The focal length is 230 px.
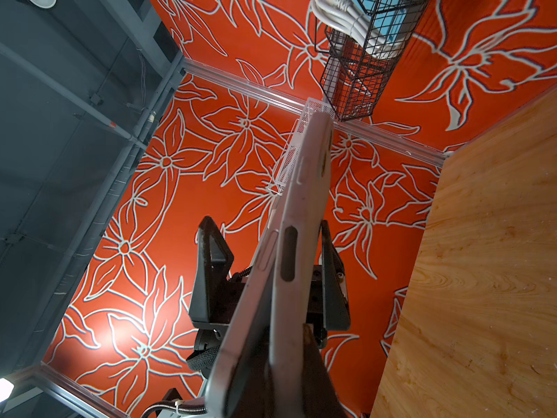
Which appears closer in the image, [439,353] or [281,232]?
[281,232]

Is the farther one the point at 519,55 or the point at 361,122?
the point at 361,122

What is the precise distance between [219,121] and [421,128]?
2.128 ft

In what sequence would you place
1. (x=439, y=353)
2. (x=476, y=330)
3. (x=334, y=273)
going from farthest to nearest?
1. (x=439, y=353)
2. (x=476, y=330)
3. (x=334, y=273)

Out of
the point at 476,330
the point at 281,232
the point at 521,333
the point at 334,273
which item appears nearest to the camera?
the point at 281,232

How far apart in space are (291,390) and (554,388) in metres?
0.367

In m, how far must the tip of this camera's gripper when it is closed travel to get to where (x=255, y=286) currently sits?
0.025

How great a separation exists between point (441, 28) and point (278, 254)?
541mm

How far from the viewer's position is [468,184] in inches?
20.53

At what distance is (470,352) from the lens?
364 mm

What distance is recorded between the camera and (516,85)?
430 mm

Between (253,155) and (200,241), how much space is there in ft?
2.101

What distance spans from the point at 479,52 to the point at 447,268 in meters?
0.398

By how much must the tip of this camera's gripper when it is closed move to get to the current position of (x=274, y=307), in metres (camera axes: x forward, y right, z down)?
(-0.018, -0.004, -0.018)

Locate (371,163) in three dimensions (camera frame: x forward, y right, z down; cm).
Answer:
(75.7, 30.7, -14.0)

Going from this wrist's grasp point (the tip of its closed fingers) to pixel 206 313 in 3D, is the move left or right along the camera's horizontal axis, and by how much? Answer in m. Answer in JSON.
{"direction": "left", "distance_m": 0.062}

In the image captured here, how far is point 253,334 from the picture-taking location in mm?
82

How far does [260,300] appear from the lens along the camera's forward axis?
8.6 centimetres

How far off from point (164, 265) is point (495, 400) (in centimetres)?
79.6

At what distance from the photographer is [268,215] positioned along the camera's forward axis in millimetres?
757

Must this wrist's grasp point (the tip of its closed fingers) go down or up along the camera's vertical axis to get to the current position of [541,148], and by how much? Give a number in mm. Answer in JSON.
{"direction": "up", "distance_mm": 139}

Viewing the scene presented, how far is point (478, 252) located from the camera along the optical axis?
417 millimetres

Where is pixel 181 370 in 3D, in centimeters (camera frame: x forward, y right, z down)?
(70.7, -28.1, 43.9)

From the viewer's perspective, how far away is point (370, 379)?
65.6 centimetres

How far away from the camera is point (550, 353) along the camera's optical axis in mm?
258

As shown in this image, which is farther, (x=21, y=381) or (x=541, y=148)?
(x=21, y=381)

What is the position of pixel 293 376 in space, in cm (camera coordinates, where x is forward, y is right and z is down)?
(6.8, 0.5, 4.5)
